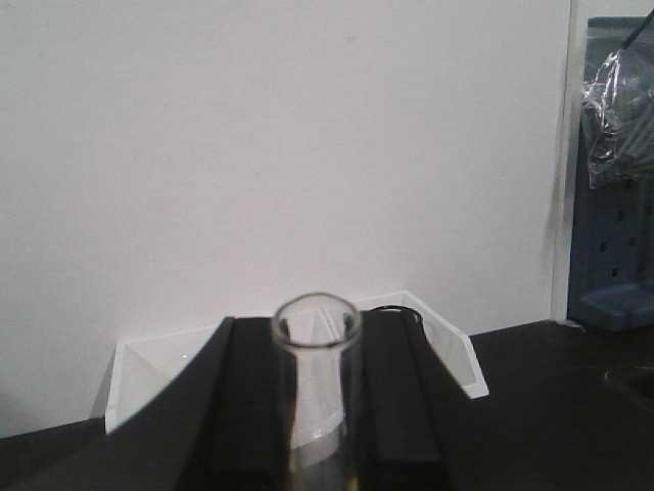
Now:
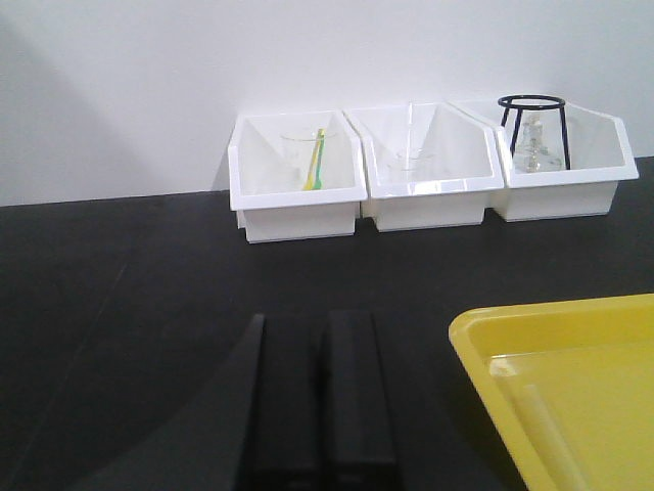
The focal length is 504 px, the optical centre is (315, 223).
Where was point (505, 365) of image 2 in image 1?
out of view
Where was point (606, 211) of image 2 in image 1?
hidden
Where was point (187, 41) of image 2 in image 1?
[62, 279]
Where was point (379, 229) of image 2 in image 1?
hidden
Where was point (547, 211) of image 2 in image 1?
hidden
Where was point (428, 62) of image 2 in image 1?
[303, 274]
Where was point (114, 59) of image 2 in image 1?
out of view
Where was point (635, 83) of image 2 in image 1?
[478, 273]
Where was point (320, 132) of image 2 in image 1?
hidden
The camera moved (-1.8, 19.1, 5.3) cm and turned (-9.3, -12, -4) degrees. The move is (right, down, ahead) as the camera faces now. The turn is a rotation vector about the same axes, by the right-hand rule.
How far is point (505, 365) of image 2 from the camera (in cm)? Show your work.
Same point in image 1: out of view, so can't triangulate
Depth by eye ≈ 38.0 cm
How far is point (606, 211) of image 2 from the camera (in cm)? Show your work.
Same point in image 1: hidden, so can't triangulate
Depth by eye ≈ 62.7 cm
